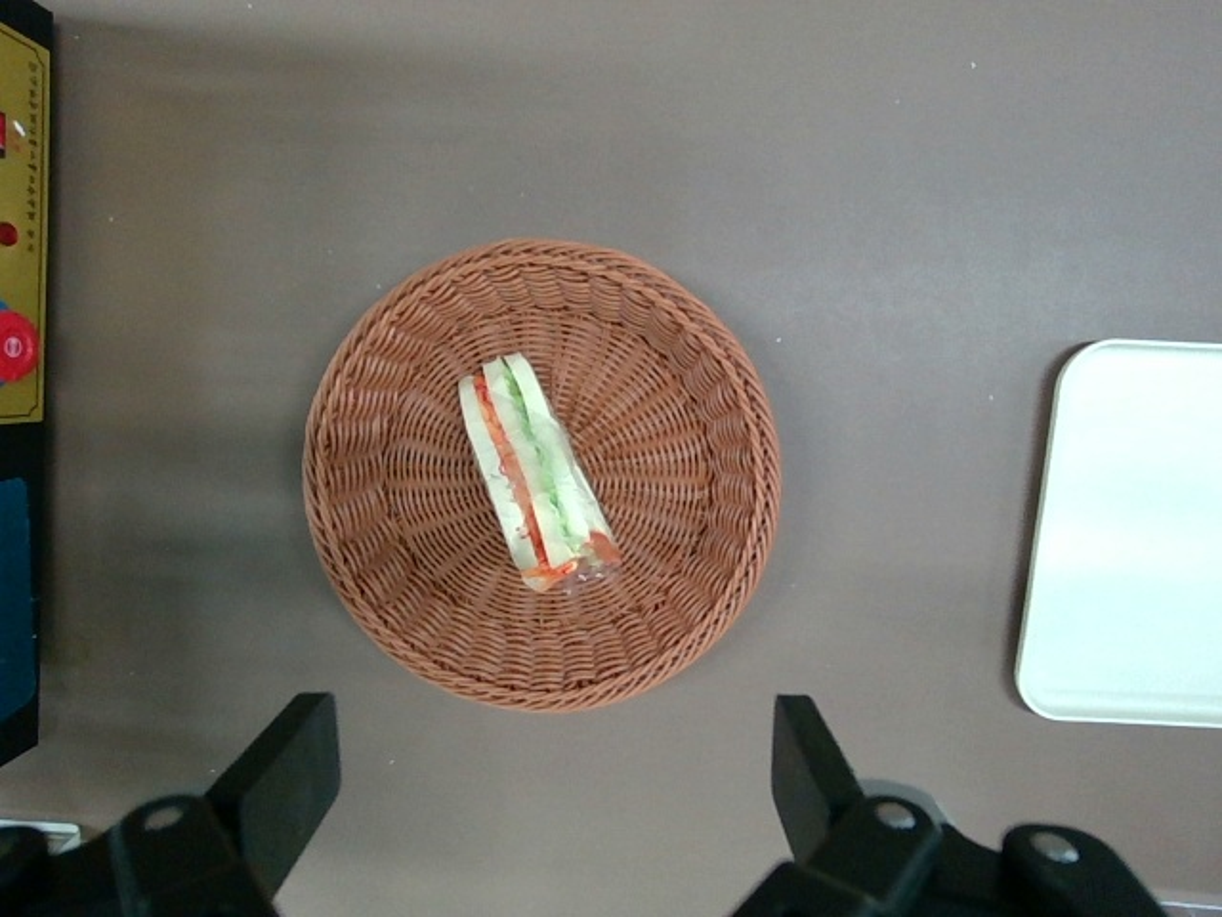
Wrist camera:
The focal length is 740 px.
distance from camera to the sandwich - 0.407m
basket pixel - (669,365)
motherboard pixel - no motherboard visible
